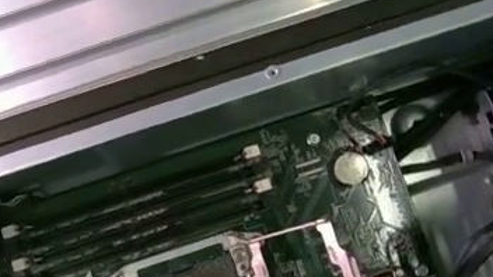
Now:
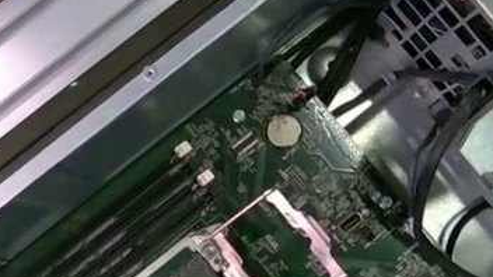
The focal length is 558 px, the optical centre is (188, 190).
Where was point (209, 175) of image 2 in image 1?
[266, 185]
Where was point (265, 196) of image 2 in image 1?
[316, 224]
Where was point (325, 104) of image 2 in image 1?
[397, 157]
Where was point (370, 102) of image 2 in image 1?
[439, 172]
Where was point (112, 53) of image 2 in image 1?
[244, 42]
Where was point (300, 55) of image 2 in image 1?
[390, 103]
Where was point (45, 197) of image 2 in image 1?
[113, 150]
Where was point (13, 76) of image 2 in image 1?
[114, 25]
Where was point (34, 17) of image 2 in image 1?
out of view
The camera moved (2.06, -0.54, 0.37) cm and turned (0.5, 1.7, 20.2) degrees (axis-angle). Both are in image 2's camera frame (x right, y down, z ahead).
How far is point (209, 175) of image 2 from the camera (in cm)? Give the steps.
Match in image 1: (266, 185)
Lens distortion: small
Without the rotation = (266, 185) rotated by (-0.5, -1.7, -20.2) degrees = (244, 166)
Shift in x = 244 - 209 = 35 px
Pixels from centre = 244 - 188 = 56 px
Depth = (focal length * move right - pixels from centre * move ahead) / shift = (558 * 2.06 - 56 * 0.37) / 35 = (1149.48 - 20.72) / 35 = 1128.76 / 35 = 32.3 cm
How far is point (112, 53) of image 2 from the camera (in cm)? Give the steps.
Match in image 1: (244, 42)
Lens distortion: small
Without the rotation = (244, 42) rotated by (-0.5, -1.7, -20.2) degrees = (174, 40)
Shift in x = 174 - 112 = 62 px
Pixels from centre = 174 - 188 = -14 px
Depth = (focal length * move right - pixels from centre * move ahead) / shift = (558 * 2.06 - (-14) * 0.37) / 62 = (1149.48 - (-5.18)) / 62 = 1154.66 / 62 = 18.6 cm
